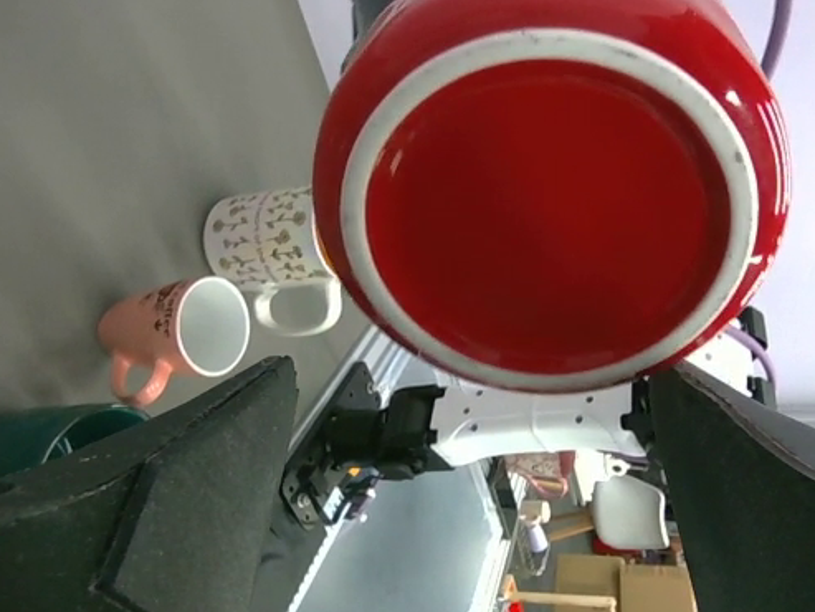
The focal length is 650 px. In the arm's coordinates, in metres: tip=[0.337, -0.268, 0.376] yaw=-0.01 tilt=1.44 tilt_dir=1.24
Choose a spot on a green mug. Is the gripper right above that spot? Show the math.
Green mug: at (4, 445)
Spot straight below the gripper: left of the picture
Gap right in the picture ≈ 0.090 m
Gap up in the picture ≈ 0.005 m
Picture right, in the arm's axes = (cos(yaw), sin(yaw)) = (cos(-0.01), sin(-0.01)) = (1.000, -0.010)
Picture up, in the arm's axes = (-sin(yaw), cos(yaw)) = (0.010, 1.000)
Move = gap right × picture right + gap up × picture up = 0.090 × (1.000, -0.010) + 0.005 × (0.010, 1.000) = (0.090, 0.004) m
Target = tip + move = (0.337, -0.268) + (0.090, 0.004) = (0.427, -0.264) m
Length of the move = √(0.090² + 0.004²) = 0.090 m
Lined up (within 0.02 m)? 0.090 ≥ 0.02, so no
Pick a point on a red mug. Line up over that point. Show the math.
Red mug: at (551, 156)
Spot straight below the gripper: left of the picture
Gap right in the picture ≈ -0.048 m, after correcting for the viewing angle (in raw pixels, the point is right of the landing spot)
Gap up in the picture ≈ 0.022 m
Picture right, in the arm's axes = (cos(yaw), sin(yaw)) = (cos(-0.01), sin(-0.01)) = (1.000, -0.010)
Picture up, in the arm's axes = (-sin(yaw), cos(yaw)) = (0.010, 1.000)
Move = gap right × picture right + gap up × picture up = -0.048 × (1.000, -0.010) + 0.022 × (0.010, 1.000) = (-0.048, 0.022) m
Target = tip + move = (0.337, -0.268) + (-0.048, 0.022) = (0.289, -0.246) m
Length of the move = √((-0.048)² + 0.022²) = 0.053 m
Lined up already (within 0.02 m)? 0.053 ≥ 0.02, so no
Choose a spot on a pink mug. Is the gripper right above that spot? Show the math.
Pink mug: at (187, 326)
Spot straight below the gripper: left of the picture
Gap right in the picture ≈ 0.170 m
Gap up in the picture ≈ 0.091 m
Picture right, in the arm's axes = (cos(yaw), sin(yaw)) = (cos(-0.01), sin(-0.01)) = (1.000, -0.010)
Picture up, in the arm's axes = (-sin(yaw), cos(yaw)) = (0.010, 1.000)
Move = gap right × picture right + gap up × picture up = 0.170 × (1.000, -0.010) + 0.091 × (0.010, 1.000) = (0.171, 0.089) m
Target = tip + move = (0.337, -0.268) + (0.171, 0.089) = (0.508, -0.179) m
Length of the move = √(0.171² + 0.089²) = 0.193 m
Lined up (within 0.02 m)? 0.193 ≥ 0.02, so no
